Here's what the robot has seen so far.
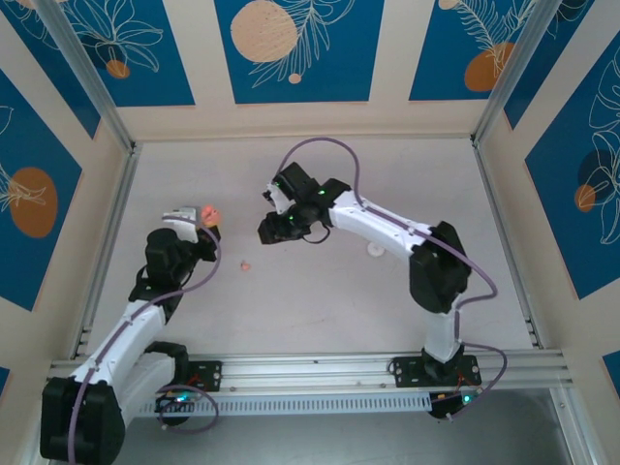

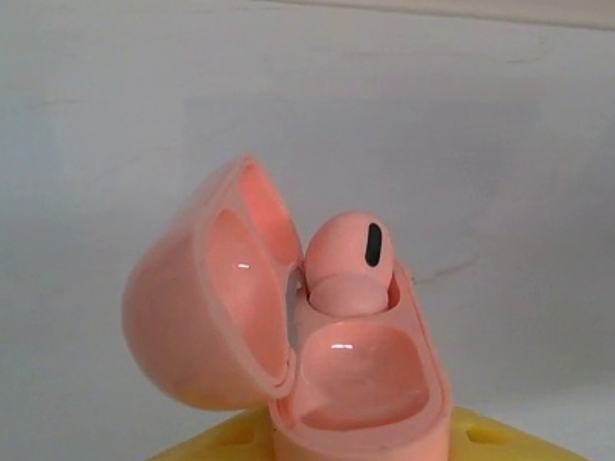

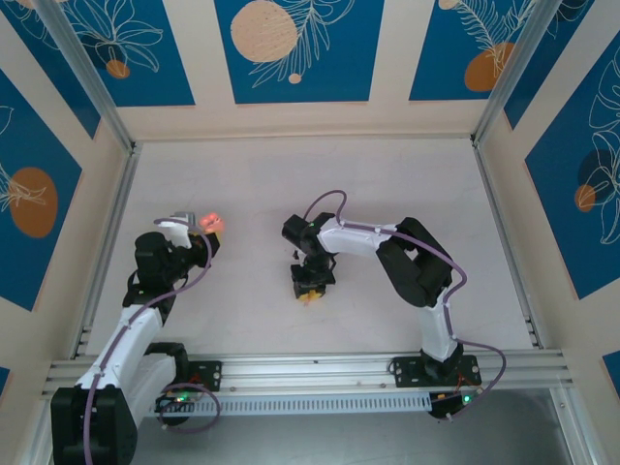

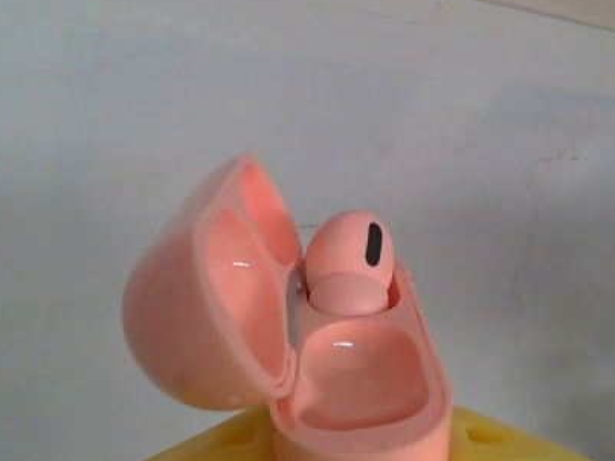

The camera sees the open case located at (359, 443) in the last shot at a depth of 0.064 m.
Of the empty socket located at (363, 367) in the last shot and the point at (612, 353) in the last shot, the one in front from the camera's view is the empty socket located at (363, 367) in the last shot.
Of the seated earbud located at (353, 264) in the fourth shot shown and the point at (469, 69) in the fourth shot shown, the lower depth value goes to the seated earbud located at (353, 264) in the fourth shot shown.
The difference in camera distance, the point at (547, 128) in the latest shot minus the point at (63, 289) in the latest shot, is 0.232 m.
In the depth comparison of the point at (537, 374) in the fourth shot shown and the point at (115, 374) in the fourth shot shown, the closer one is the point at (115, 374) in the fourth shot shown.
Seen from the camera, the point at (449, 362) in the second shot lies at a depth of 0.296 m.
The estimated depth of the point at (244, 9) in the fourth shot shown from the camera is 0.441 m.
